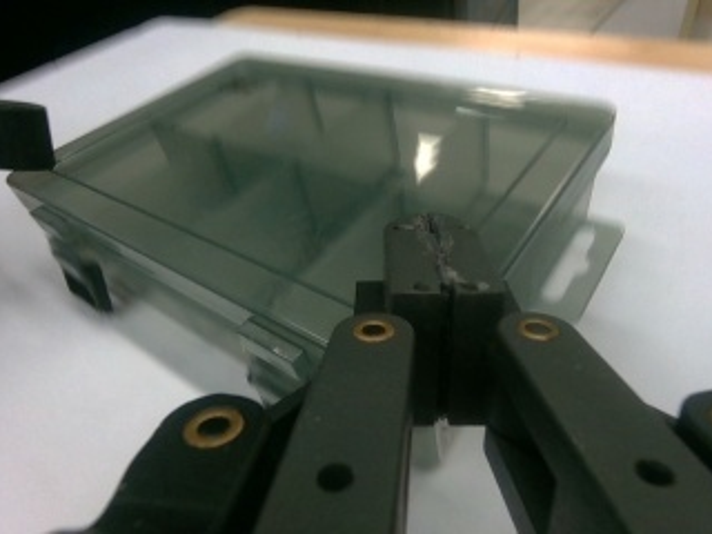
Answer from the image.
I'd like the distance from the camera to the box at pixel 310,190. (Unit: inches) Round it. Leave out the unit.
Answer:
7
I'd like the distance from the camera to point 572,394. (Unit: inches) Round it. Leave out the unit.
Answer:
2
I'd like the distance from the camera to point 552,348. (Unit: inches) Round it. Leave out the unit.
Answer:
3
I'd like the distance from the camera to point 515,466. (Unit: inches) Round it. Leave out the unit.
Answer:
3
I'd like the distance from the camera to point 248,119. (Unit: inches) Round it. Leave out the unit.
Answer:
9
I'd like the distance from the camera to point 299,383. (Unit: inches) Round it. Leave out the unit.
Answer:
5
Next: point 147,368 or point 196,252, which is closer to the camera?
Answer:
point 196,252
